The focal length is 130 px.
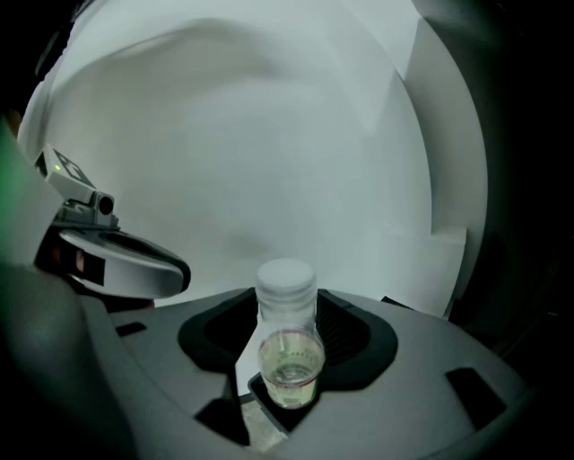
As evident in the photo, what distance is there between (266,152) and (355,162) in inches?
9.57

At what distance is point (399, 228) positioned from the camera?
363 millimetres

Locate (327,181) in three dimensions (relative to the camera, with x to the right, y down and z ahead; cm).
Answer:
(9.2, -9.9, 28.5)

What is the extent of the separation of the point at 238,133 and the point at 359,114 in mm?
377

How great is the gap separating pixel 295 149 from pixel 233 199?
15.3cm

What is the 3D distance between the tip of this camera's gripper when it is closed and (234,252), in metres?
0.138

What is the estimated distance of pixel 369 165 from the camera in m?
0.346

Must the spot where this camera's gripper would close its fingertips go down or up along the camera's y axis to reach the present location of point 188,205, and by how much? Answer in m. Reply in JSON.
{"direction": "up", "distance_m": 0.084}

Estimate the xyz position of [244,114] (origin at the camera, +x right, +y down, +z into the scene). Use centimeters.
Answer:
(-7.5, -19.9, 19.7)

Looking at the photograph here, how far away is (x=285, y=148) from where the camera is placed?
23.7 cm

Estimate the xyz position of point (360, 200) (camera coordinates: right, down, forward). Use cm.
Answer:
(20.4, -6.7, 33.9)

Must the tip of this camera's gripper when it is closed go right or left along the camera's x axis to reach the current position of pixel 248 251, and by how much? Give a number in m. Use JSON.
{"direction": "left", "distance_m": 0.058}

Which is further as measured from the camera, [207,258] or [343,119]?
[343,119]

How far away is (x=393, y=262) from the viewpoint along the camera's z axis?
40.7 centimetres

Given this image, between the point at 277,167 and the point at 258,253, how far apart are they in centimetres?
16.0

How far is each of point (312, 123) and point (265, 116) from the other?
109 mm

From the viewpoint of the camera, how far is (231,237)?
215 millimetres

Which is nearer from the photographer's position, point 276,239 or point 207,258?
point 207,258

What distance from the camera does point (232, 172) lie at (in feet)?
0.671

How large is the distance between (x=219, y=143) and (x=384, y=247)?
55.4cm

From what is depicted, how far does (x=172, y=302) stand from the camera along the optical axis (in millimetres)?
176

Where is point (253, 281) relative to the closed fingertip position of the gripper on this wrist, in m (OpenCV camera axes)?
(-0.054, 0.051, 0.130)

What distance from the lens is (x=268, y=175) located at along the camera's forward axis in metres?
0.230

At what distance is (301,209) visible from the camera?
265 mm

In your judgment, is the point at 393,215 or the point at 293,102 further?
the point at 393,215

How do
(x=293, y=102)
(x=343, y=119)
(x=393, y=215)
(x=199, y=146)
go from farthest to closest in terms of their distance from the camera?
(x=393, y=215) → (x=343, y=119) → (x=293, y=102) → (x=199, y=146)

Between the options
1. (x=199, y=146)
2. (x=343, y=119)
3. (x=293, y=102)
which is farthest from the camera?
(x=343, y=119)
